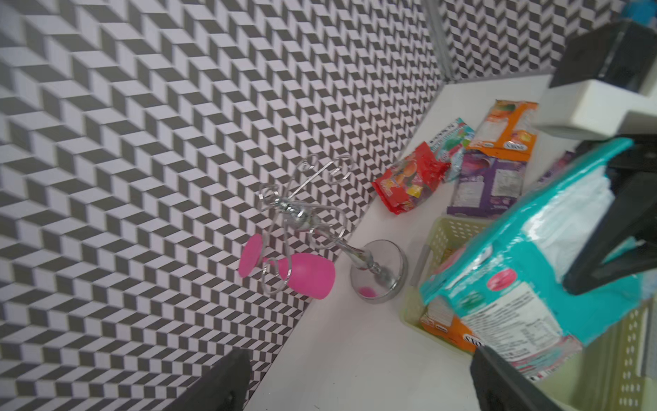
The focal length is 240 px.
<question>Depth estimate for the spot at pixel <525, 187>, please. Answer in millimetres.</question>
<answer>about 447 millimetres</answer>
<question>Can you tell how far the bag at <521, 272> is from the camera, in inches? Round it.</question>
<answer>about 6 inches</answer>
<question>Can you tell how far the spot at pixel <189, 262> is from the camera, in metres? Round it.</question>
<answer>about 0.47 metres</answer>
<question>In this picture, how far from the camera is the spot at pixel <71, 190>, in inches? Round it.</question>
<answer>about 14 inches</answer>
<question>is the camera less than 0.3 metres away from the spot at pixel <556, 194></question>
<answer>yep</answer>
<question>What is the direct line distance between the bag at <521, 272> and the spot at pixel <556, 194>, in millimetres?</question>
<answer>about 51 millimetres</answer>
